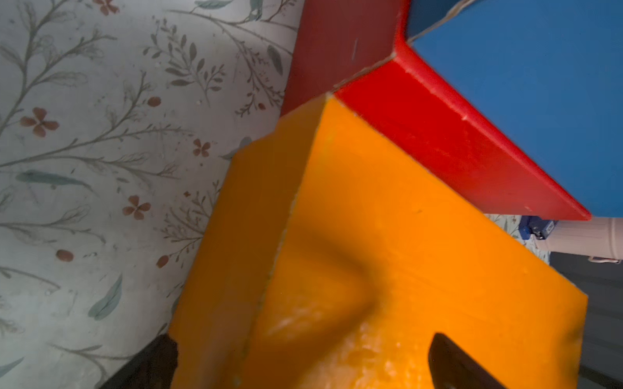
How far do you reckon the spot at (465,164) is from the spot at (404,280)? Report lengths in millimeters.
I'd say 140 mm.

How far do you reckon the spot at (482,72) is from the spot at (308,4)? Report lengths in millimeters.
I'd say 159 mm.

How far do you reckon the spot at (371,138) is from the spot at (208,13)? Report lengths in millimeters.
I'd say 158 mm.

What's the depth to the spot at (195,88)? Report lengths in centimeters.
It's roughly 18.0 cm from the lens.

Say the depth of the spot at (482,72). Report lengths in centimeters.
Around 12.5 cm.

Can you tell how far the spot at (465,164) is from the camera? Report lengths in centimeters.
Roughly 21.8 cm from the viewpoint.

